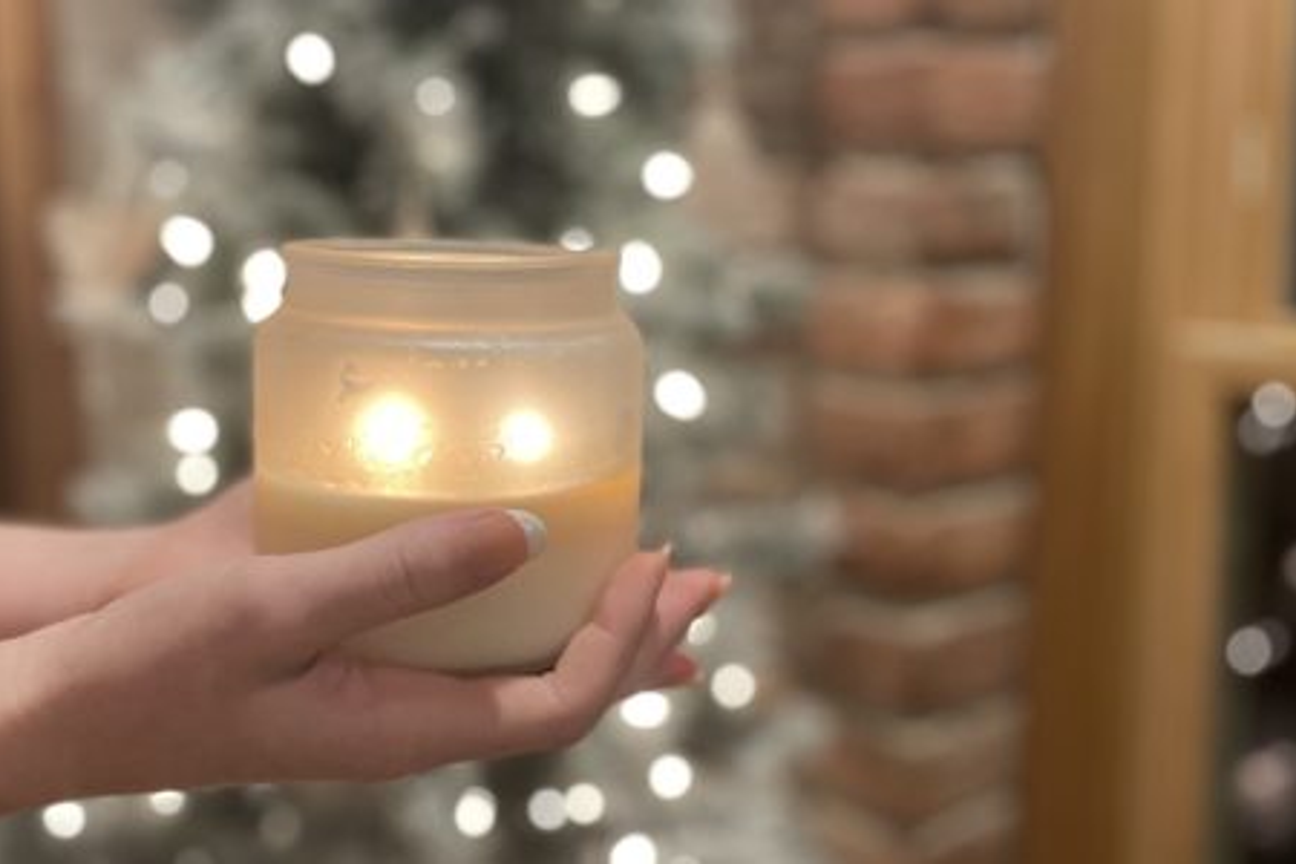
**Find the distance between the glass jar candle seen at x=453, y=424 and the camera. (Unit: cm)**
66.2 cm

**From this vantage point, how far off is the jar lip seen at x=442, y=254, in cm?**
68.6 cm

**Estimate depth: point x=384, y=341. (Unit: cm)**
66.2 cm

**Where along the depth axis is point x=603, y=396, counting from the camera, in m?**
0.686 m

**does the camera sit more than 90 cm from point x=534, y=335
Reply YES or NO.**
NO

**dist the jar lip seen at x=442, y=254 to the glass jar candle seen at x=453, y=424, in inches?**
2.0 in

